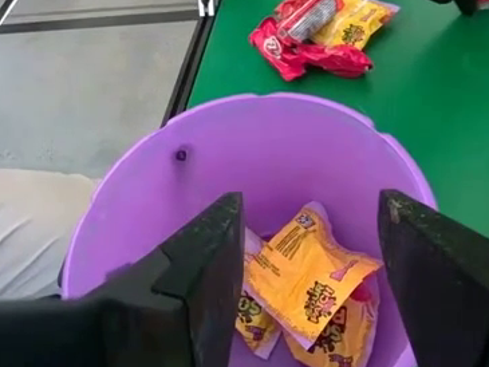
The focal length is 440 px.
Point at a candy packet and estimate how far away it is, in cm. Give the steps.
Position in the image: (303, 275)
Edges: (270, 313), (337, 244)
Size in the image = √((337 − 270)² + (313 − 244)²) = 96 px
True size ≈ 5.9 cm
Depth = focal length × true size ÷ size in the image = 440 × 5.9 ÷ 96 = 27.0 cm
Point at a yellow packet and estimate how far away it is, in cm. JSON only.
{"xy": [366, 14], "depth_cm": 43.5}
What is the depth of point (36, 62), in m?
1.796
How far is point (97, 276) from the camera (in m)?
0.213
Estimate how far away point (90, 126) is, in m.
1.525
